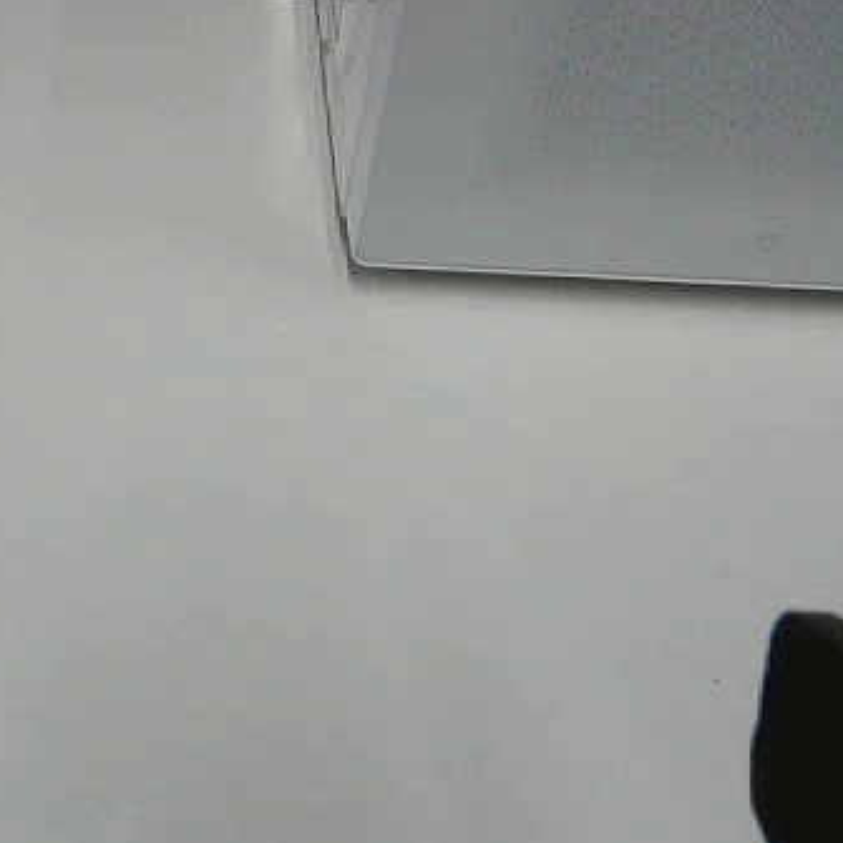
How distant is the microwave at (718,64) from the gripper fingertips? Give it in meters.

0.369 m

